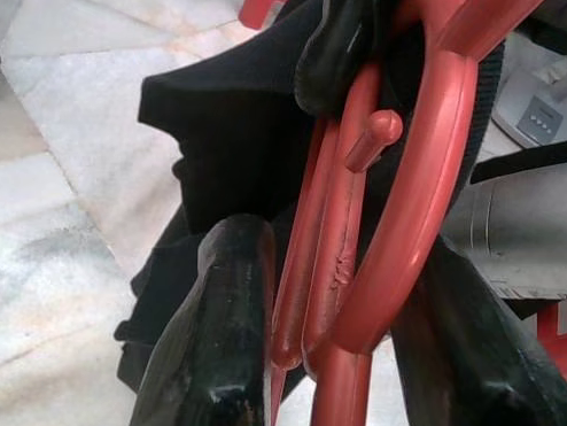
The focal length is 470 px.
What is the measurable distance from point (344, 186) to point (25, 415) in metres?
0.78

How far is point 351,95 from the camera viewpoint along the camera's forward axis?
9.9 cm

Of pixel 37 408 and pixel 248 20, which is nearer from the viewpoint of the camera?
pixel 37 408

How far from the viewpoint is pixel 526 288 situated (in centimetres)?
33.4

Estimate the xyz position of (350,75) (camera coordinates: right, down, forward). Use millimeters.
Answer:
(15, -30, 101)

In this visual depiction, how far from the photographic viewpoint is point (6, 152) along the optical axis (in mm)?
846

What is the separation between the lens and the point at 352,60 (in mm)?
100

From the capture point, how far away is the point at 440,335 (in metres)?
0.06

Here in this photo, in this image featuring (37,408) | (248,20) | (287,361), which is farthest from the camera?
(248,20)

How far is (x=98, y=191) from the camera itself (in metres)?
0.86

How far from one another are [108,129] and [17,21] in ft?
1.06

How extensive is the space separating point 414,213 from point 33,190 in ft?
2.94

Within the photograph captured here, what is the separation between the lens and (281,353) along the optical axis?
0.289 ft

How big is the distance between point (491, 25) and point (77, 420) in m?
0.81

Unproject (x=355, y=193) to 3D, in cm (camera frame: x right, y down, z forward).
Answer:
(1.4, -0.4, 9.1)

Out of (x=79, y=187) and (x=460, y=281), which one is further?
(x=79, y=187)

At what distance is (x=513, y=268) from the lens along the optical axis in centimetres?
33.2

